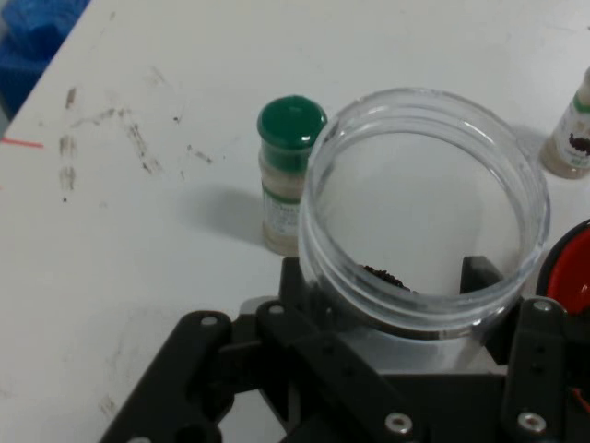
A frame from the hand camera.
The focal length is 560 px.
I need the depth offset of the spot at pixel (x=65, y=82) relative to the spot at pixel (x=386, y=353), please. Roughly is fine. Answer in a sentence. It's 28 centimeters deeper.
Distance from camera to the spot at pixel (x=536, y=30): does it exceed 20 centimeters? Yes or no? Yes
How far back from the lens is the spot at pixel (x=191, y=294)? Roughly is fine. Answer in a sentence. I'd estimate 33 centimeters.
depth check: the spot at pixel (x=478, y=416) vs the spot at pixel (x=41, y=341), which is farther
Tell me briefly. The spot at pixel (x=41, y=341).
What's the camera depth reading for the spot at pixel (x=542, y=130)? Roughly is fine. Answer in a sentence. It's about 42 centimeters away.
